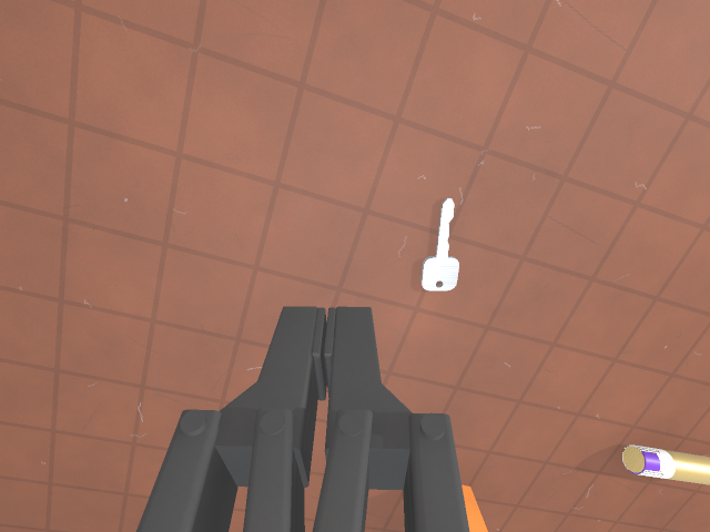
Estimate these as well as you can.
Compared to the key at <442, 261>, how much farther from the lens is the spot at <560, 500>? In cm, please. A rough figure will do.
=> 9 centimeters
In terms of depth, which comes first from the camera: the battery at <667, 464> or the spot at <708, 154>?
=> the spot at <708, 154>
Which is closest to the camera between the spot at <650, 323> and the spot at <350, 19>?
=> the spot at <350, 19>
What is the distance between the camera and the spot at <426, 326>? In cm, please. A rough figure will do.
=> 22 centimeters
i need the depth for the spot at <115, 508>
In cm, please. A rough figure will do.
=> 26 centimeters
